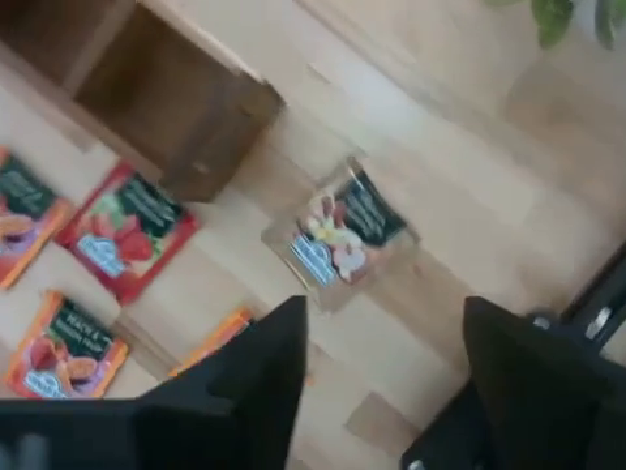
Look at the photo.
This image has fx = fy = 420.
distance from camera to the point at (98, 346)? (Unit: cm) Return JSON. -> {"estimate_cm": 28.7}
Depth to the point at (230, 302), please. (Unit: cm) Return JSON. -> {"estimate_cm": 27.3}
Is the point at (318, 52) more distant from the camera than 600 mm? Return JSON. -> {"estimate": false}
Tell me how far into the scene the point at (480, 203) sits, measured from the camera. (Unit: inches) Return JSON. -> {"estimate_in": 9.8}
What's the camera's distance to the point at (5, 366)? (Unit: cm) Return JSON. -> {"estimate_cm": 30.0}
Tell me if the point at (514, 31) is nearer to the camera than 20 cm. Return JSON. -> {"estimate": false}
